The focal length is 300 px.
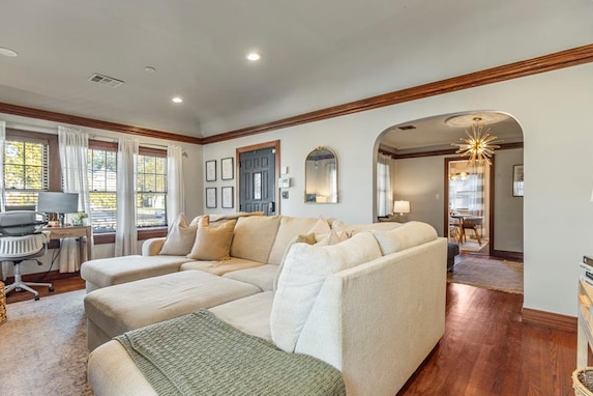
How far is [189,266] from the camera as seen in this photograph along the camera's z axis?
2969mm

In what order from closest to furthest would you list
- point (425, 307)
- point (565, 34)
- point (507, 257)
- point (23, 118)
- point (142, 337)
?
point (142, 337)
point (425, 307)
point (565, 34)
point (23, 118)
point (507, 257)

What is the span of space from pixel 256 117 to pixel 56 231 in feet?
11.1

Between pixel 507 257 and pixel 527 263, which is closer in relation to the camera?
pixel 527 263

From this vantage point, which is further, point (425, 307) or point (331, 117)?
point (331, 117)

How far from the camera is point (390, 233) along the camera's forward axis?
1844mm

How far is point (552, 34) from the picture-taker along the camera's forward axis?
2731 millimetres

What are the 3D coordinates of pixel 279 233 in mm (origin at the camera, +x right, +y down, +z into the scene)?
(-183, 379, 3166)

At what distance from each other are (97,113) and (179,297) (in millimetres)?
4094

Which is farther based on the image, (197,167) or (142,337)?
(197,167)

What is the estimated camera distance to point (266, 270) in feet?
9.08

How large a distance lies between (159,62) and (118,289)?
2.54m

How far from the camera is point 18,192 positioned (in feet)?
13.1

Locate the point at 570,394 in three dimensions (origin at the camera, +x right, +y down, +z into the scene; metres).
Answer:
(1.59, 1.14, 1.81)

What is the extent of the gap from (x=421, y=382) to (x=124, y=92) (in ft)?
15.6

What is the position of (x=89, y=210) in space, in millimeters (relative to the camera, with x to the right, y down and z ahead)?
(-3234, 203, 4535)

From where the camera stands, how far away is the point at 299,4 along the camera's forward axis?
2439 millimetres

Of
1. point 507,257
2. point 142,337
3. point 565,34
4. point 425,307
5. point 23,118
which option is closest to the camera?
point 142,337

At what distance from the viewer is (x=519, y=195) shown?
6253mm

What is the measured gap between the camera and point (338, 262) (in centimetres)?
130

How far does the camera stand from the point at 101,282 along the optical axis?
106 inches

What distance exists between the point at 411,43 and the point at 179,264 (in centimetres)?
330

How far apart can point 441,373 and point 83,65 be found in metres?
4.49
